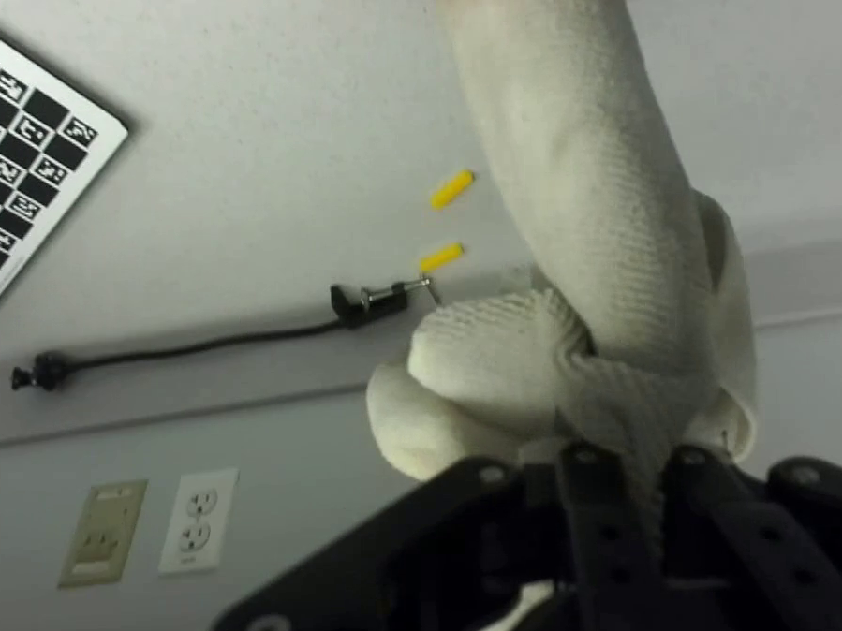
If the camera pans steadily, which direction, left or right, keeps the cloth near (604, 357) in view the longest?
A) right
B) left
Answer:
A
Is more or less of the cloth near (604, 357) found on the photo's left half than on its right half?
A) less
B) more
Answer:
A
